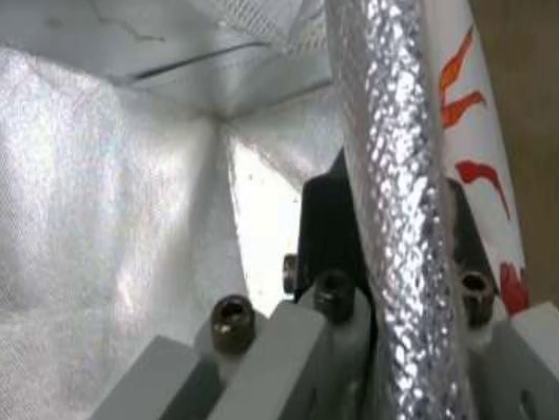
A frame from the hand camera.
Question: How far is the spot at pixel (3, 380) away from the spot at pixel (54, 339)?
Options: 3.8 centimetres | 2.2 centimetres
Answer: 2.2 centimetres

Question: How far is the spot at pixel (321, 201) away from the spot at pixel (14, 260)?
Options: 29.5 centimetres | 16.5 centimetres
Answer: 16.5 centimetres

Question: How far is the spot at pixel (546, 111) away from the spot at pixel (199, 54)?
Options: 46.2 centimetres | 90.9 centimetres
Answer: 90.9 centimetres

